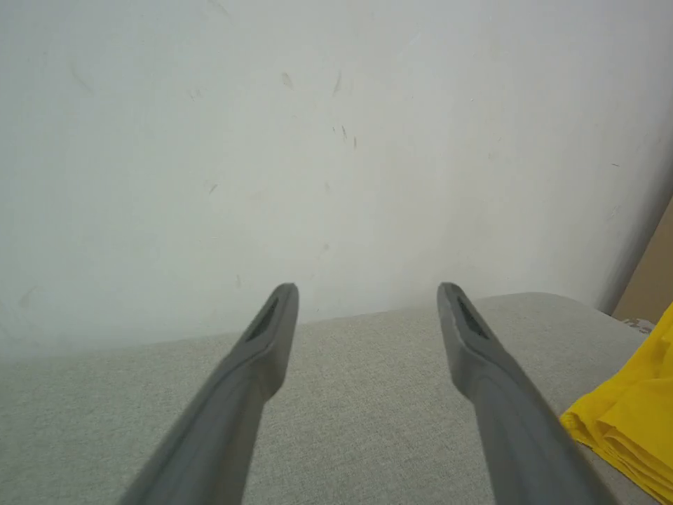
Q1. Find the depth of the white wall at 281,140.
A1. That's 43.1 cm.

